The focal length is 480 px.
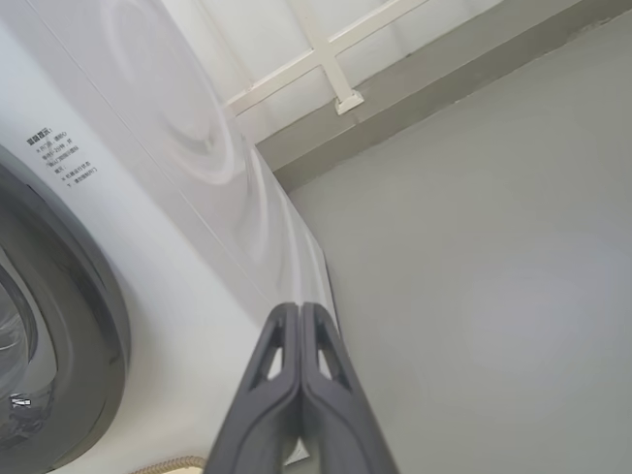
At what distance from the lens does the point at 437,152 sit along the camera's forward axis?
1074mm

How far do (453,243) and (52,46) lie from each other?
648mm

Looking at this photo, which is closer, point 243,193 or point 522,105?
point 243,193

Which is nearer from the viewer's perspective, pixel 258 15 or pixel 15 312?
pixel 15 312

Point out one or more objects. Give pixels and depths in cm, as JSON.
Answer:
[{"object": "white railing", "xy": [324, 49], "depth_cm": 125.2}]

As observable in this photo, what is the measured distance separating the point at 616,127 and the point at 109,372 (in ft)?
2.842

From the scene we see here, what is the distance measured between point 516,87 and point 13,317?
1086 mm

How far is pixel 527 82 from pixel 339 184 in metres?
0.469

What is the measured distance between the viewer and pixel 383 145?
48.54 inches

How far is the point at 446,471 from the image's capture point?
521 millimetres

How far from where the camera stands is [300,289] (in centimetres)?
67.2

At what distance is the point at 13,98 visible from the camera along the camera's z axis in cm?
33.4

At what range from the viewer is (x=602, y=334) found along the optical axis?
562mm

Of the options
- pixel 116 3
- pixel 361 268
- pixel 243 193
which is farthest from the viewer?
pixel 361 268

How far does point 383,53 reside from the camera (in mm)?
1350

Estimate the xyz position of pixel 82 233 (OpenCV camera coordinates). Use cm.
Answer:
(-19.5, -0.3, 38.6)

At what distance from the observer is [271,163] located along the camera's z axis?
50.07 inches

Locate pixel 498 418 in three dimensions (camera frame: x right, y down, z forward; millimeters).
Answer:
(209, 209, 541)
